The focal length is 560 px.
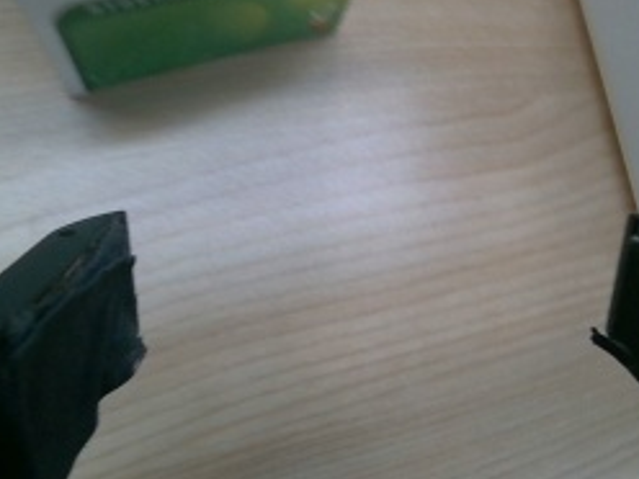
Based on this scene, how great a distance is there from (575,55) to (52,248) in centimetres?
18.9

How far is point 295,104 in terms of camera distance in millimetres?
174

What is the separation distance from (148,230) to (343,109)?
71mm

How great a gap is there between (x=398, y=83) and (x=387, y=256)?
57 mm

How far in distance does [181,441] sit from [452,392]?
8.1 cm

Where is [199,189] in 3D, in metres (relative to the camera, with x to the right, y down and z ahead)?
(-0.035, -0.015, 0.164)

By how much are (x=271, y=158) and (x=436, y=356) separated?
7.9 centimetres

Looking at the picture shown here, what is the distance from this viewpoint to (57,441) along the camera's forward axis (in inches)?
2.83

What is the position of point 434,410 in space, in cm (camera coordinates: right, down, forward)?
(3.5, 5.2, 16.9)

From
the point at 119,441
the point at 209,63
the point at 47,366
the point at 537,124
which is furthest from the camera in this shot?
the point at 537,124

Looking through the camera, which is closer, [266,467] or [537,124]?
[266,467]

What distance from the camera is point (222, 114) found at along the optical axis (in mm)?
169

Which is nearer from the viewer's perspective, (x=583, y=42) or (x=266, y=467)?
(x=266, y=467)

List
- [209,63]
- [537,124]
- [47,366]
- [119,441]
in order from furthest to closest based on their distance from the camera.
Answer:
[537,124], [209,63], [119,441], [47,366]

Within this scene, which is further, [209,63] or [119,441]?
[209,63]

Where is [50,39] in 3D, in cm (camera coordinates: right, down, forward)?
(-6.2, -4.6, 12.7)

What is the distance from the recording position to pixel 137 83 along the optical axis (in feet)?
0.541

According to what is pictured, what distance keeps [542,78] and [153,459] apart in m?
0.175

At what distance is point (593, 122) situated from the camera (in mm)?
197

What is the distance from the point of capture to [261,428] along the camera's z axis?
158mm

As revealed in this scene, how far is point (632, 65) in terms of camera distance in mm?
181

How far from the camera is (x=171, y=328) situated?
0.515ft

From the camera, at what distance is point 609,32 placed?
0.188m
